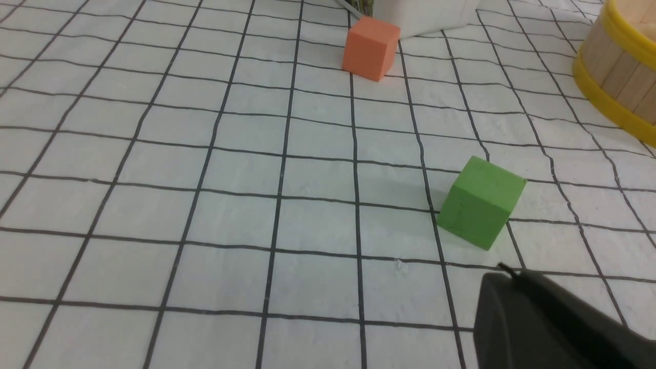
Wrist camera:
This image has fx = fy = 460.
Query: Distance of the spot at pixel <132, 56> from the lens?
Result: approx. 371 millimetres
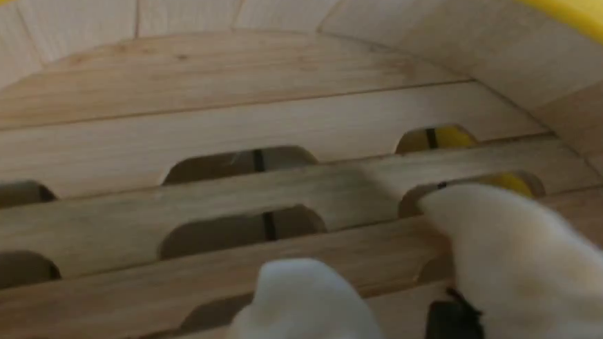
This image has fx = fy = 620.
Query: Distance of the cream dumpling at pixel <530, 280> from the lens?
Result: approx. 99 millimetres
